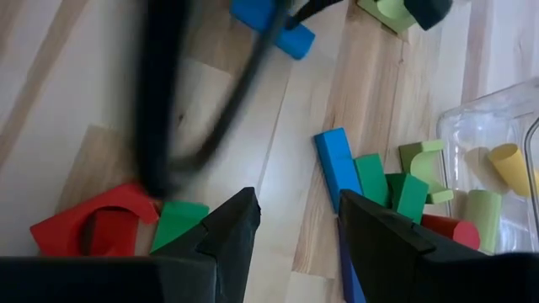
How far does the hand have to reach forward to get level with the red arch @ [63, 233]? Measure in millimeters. About 30 mm.
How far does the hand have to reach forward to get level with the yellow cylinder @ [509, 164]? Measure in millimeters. About 187 mm.
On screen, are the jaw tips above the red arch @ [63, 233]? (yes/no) Yes.
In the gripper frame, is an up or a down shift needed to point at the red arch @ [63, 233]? You'd move down.
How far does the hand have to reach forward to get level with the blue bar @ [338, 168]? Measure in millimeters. About 122 mm.
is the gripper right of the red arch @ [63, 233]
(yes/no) Yes
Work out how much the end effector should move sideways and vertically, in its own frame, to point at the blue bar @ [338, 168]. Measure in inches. It's 1.8 in right and 1.6 in down.
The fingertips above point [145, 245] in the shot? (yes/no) Yes.
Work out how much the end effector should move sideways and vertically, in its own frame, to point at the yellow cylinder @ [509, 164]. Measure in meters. It's 0.258 m right and 0.064 m down.
